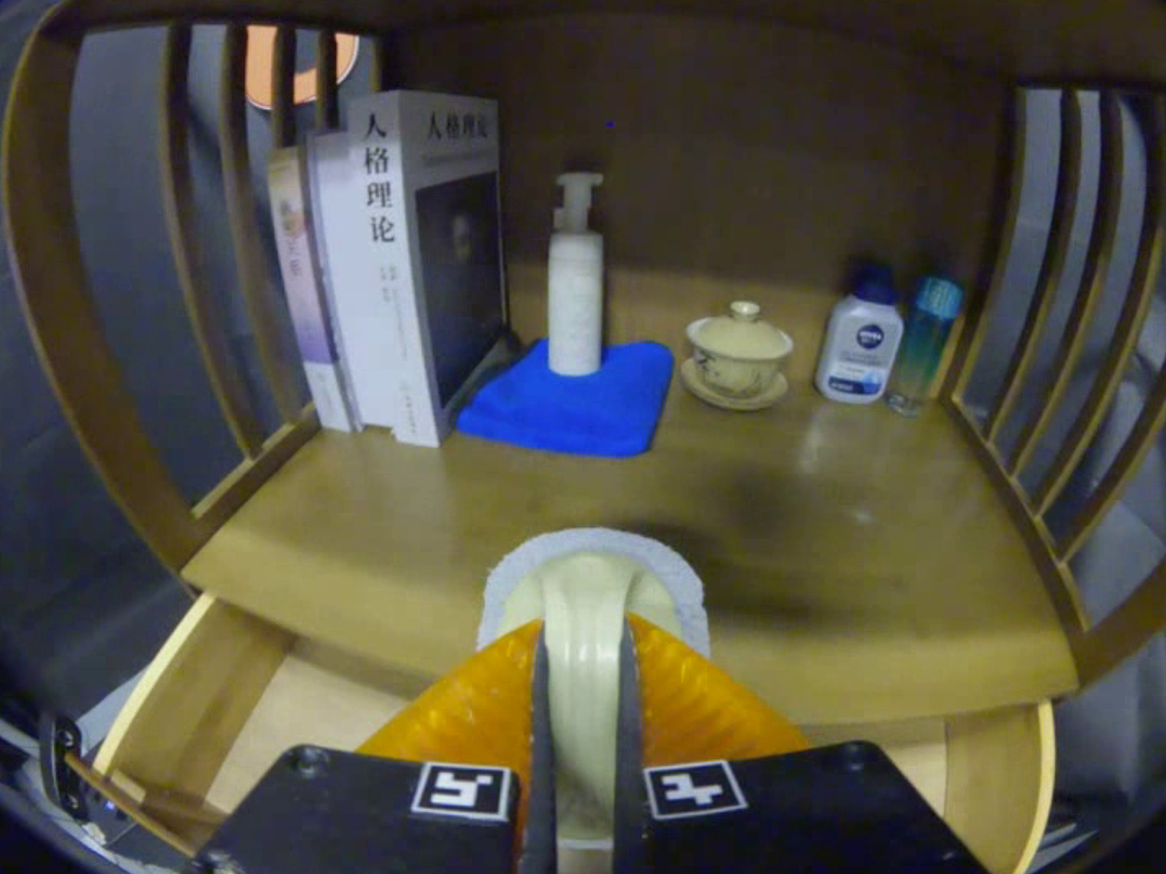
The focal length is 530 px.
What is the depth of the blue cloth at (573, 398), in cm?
37.4
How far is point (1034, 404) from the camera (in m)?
0.27
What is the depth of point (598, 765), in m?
0.09
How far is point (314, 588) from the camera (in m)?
0.24
